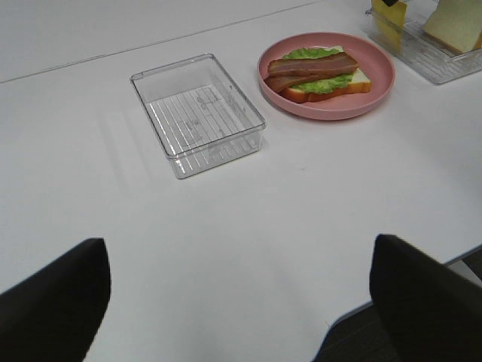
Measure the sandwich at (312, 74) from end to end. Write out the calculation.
Physical size ≈ 15.1 cm
Edge pixels: (264, 79), (361, 69)
Apparent size = √((361 − 264)² + (79 − 69)²) = 98 px
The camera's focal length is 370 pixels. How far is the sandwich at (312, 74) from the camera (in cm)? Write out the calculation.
Distance = focal length × physical size / apparent size = 370 × 15.1 / 98 = 57.0 cm
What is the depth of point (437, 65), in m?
0.571
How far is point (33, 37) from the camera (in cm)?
73.8
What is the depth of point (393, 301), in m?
0.107
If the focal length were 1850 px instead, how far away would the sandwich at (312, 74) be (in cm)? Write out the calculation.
Distance = focal length × physical size / apparent size = 1850 × 15.1 / 98 = 285.1 cm
